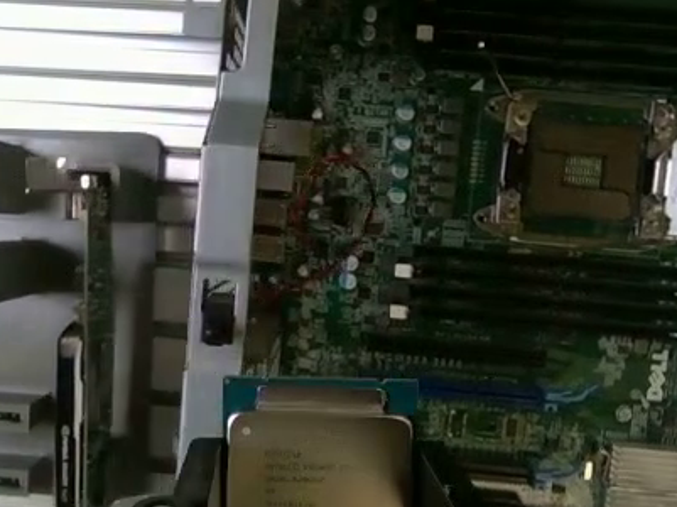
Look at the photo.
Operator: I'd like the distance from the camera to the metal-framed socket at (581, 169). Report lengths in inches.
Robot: 13.9 inches
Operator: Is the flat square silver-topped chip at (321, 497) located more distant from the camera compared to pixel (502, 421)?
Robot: no
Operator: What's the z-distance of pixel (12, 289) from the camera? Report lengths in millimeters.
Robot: 323 millimeters
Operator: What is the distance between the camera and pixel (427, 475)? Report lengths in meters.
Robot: 0.135 meters
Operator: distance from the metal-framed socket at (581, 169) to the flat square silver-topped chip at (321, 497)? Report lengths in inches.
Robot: 10.4 inches
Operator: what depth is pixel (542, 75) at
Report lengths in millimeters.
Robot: 350 millimeters
